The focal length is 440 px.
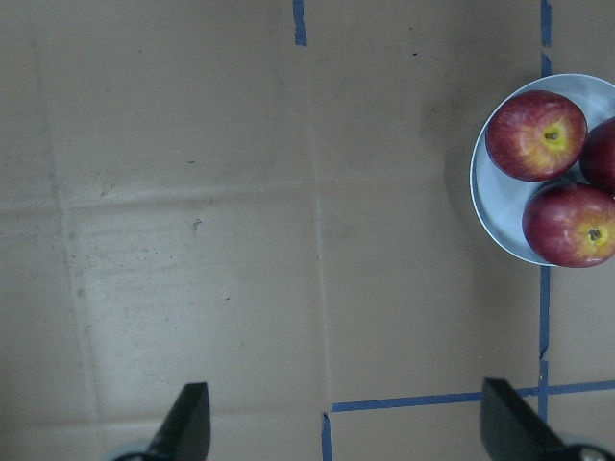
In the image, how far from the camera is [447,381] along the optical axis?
474mm

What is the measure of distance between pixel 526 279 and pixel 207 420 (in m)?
0.41

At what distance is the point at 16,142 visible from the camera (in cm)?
42.6

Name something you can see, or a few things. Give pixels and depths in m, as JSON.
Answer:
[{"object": "plate", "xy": [490, 220], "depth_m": 0.443}]

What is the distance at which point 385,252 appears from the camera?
0.45m

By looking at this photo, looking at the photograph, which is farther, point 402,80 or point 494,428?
point 402,80

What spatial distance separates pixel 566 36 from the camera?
42.7 cm

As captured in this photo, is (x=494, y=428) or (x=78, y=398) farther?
(x=78, y=398)

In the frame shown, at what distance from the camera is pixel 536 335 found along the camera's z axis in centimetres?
47.0

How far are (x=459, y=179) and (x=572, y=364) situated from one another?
0.24 metres

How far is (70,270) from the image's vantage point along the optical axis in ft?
1.46

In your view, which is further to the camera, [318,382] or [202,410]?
[318,382]

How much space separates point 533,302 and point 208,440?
1.361ft

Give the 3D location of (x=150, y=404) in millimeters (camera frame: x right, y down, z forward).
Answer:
(-172, 187, 468)

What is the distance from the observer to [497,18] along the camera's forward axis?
0.42m

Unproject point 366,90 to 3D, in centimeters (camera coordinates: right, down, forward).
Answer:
(5.1, -13.2, 42.9)

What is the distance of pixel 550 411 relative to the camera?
0.48 meters

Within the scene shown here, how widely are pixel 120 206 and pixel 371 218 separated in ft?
0.82
